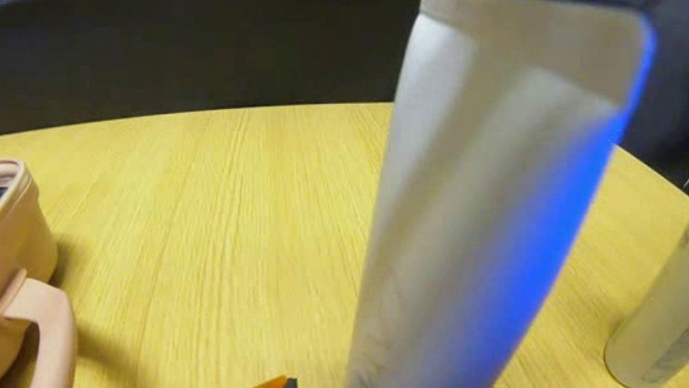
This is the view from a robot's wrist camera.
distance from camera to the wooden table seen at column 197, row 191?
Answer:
28.8 cm
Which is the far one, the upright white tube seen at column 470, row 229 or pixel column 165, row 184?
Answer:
pixel column 165, row 184
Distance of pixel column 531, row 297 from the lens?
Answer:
5.9 cm
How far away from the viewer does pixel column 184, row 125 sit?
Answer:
38.4 cm
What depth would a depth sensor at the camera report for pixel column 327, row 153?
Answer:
34.1 cm
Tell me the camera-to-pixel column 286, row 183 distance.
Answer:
29.8 cm
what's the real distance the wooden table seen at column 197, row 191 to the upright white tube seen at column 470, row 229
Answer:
26.3 cm
